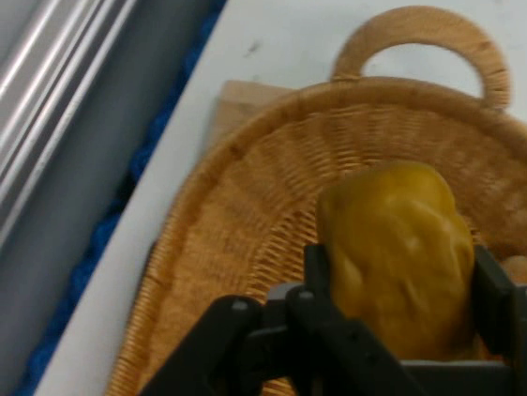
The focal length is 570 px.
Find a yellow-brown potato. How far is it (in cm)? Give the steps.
Pixel: (399, 255)
Edges: (331, 278), (474, 254)
Size in the image = sqrt((474 - 331)^2 + (278 - 254)^2) = 145 px
Actual size ≈ 4.2 cm
Depth = focal length * actual size / size in the image = 570 * 4.2 / 145 = 16.5 cm
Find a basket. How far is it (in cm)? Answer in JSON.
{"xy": [234, 227], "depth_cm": 37.8}
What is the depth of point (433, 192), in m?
0.170
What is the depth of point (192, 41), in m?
0.691
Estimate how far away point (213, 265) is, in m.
0.367
